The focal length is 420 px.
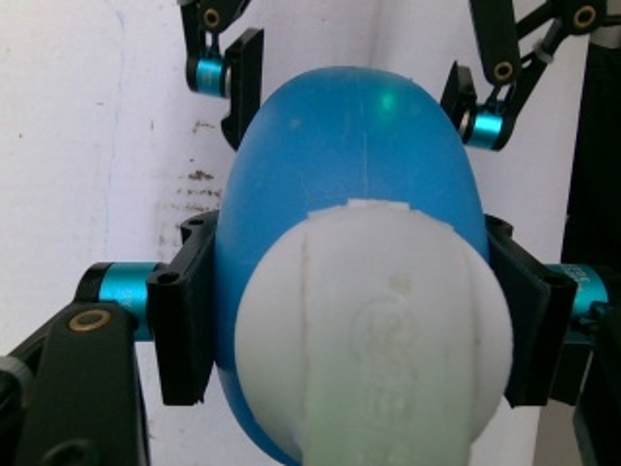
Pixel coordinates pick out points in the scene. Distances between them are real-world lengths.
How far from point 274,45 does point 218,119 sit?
0.06 meters

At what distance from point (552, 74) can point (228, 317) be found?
274 millimetres

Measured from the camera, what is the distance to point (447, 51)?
0.27 meters

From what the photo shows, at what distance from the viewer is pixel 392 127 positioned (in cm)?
8.6

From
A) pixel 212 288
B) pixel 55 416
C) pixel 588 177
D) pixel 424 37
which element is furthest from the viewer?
pixel 588 177

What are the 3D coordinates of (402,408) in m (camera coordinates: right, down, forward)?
(0.011, 0.021, 0.051)

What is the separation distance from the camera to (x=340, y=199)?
0.251 ft

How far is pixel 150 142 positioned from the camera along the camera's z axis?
28.0 centimetres

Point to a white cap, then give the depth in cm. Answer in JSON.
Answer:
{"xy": [369, 331], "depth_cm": 5.4}

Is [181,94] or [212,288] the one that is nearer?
[212,288]

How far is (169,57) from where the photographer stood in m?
0.28

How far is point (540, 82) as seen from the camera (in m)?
0.27

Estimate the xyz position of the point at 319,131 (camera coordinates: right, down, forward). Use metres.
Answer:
(0.002, -0.020, 0.085)

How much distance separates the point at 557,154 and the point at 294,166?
0.815 ft

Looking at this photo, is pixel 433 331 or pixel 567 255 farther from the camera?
pixel 567 255

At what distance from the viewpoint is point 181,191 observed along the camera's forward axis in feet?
0.92

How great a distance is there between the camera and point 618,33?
2.566 ft

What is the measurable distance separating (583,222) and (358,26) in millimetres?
286
